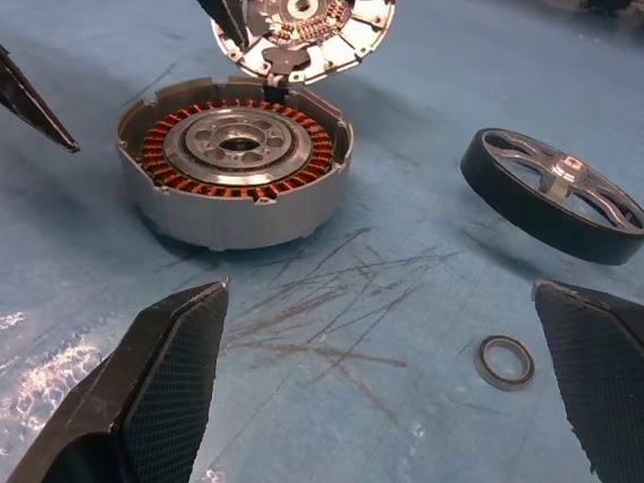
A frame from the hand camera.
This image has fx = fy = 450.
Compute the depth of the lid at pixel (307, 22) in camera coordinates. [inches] 9.0 inches
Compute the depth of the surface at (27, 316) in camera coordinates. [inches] 6.0 inches
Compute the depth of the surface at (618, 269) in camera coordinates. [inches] 7.9 inches
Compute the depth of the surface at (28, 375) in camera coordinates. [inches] 5.5 inches
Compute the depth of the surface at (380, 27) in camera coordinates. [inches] 8.6 inches
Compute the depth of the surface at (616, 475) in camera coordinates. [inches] 2.8 inches
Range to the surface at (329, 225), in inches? 7.9 inches
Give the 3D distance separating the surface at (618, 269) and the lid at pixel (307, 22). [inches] 7.6 inches
